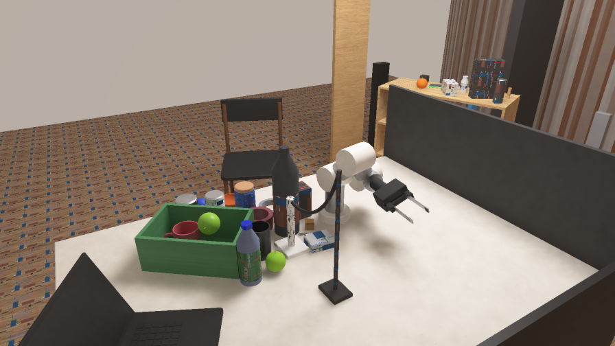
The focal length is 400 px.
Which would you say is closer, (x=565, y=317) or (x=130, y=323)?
(x=565, y=317)

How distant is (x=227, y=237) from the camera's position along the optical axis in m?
1.349

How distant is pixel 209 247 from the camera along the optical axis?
3.724 feet

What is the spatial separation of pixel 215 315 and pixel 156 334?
145 mm

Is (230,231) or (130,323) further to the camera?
(230,231)

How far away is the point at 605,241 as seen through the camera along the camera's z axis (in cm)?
116.5

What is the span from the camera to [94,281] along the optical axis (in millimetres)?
947

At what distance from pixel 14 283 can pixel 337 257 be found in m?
2.249

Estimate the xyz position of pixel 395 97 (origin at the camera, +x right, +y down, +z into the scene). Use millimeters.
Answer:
(396, -338, 1806)

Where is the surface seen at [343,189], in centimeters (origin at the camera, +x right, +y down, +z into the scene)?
(12.6, 5.6, 140.4)

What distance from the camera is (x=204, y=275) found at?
1.184 metres

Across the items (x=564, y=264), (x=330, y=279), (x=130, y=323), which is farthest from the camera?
(x=564, y=264)

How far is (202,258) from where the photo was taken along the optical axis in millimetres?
1156

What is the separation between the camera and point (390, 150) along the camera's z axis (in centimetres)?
192.3

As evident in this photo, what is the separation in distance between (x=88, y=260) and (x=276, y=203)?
56.4cm

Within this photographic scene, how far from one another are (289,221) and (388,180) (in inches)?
25.23

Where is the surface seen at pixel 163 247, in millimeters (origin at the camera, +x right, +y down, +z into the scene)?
(-413, 214, 1156)

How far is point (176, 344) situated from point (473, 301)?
777mm

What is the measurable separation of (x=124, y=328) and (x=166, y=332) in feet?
0.339

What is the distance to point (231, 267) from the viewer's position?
45.55 inches

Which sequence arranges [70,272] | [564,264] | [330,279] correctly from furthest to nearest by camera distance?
[564,264]
[330,279]
[70,272]

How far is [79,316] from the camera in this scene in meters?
0.864
